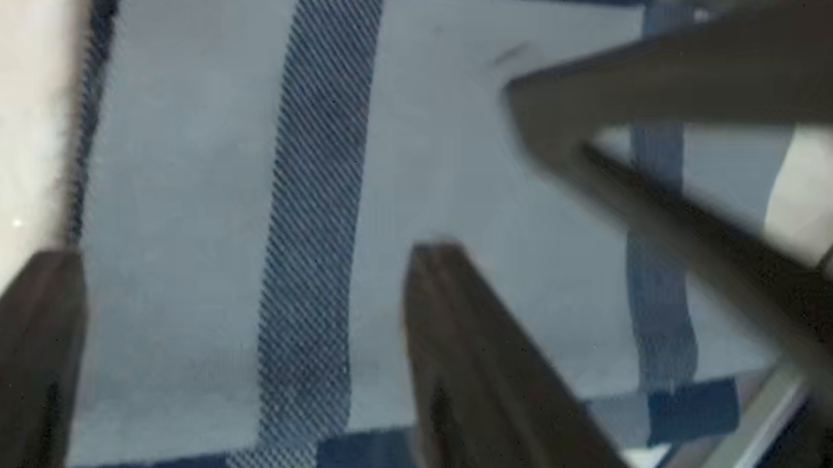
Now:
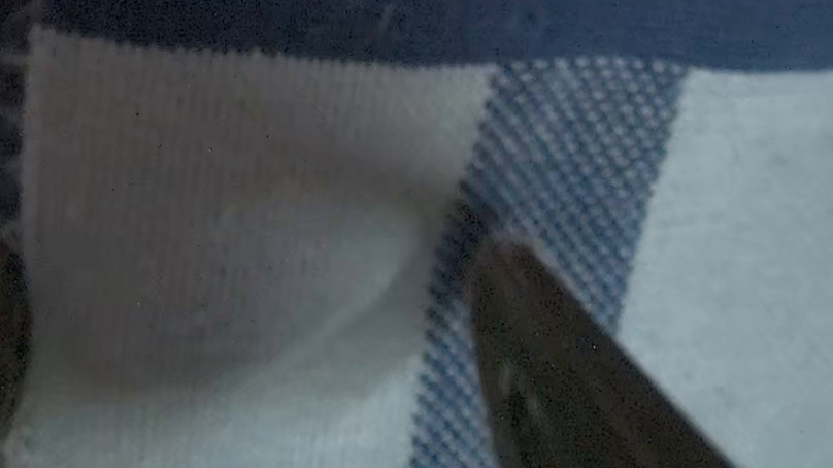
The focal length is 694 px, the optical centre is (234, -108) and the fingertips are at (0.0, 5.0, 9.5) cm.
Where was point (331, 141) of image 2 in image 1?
out of view
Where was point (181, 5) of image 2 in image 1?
out of view
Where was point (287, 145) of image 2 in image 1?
out of view
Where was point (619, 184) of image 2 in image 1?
[363, 26]
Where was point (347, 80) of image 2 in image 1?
out of view
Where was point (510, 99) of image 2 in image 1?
out of view
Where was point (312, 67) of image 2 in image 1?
out of view
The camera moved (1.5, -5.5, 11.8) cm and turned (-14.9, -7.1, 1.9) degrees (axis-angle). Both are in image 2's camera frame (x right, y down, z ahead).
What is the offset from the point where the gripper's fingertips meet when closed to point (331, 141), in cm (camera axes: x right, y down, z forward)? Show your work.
Match in image 1: out of view, so can't triangulate
Depth by eye ≈ 8.9 cm
Right of the camera ≈ 1.2 cm
Down from the camera ≈ 3.0 cm
Offset = (right, down, depth) - fingertips = (1.2, 3.0, 8.9) - (0.0, 5.0, 9.5) = (1.2, -2.0, -0.6) cm
Would closing now pinch that exact spot? no
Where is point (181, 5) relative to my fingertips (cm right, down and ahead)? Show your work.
Match in image 1: out of view, so can't triangulate
Depth by eye ≈ 8.1 cm
Right of the camera = (x - centre x) × depth / focal length = (181 - 234) × 8.1 / 694 = -0.6 cm
Down from the camera = (y - centre y) × depth / focal length = (5 - (-108)) × 8.1 / 694 = 1.3 cm
Offset = (right, down, depth) - fingertips = (-0.6, 1.3, 8.1) - (0.0, 5.0, 9.5) = (-0.6, -3.7, -1.4) cm
Would closing now pinch that exact spot? no
